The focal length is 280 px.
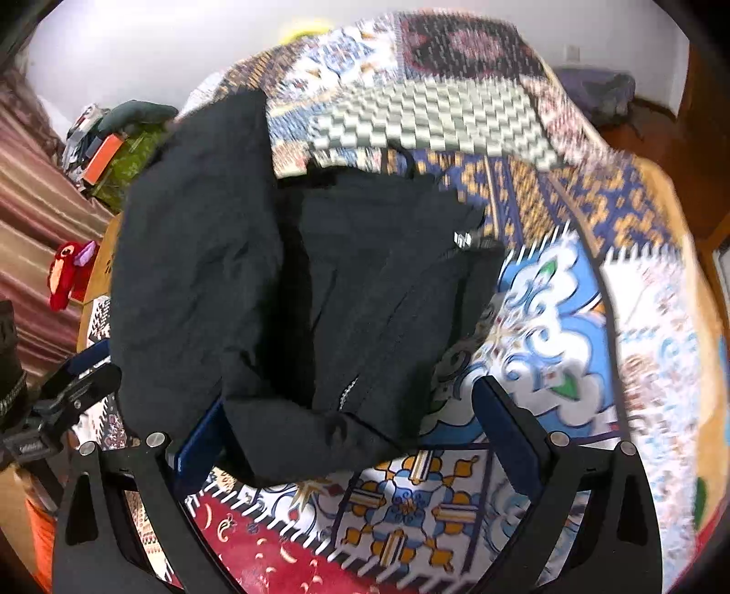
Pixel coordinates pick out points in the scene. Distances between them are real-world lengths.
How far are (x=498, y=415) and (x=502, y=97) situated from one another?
0.38m

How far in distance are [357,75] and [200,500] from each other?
0.56 metres

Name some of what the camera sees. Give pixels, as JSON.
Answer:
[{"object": "garment", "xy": [292, 283]}, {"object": "dark bag", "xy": [598, 93]}]

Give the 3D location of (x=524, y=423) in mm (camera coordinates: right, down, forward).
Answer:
(54, 39, 72)

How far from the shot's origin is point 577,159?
0.19m

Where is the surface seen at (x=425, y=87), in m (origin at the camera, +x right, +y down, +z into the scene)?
(0.092, -0.284, 0.288)

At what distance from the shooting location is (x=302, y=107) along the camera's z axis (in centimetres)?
31.2

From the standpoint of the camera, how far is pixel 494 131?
24.2 centimetres

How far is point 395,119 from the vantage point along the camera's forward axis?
0.26 metres

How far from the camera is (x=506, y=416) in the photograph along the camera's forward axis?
7.9 centimetres

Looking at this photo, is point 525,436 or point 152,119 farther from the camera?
point 152,119

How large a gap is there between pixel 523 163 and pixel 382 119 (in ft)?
0.51

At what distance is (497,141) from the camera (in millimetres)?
236

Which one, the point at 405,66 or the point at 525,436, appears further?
the point at 405,66

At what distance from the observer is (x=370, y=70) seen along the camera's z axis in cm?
33.0

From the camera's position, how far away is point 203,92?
41.9cm

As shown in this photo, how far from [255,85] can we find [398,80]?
0.29m
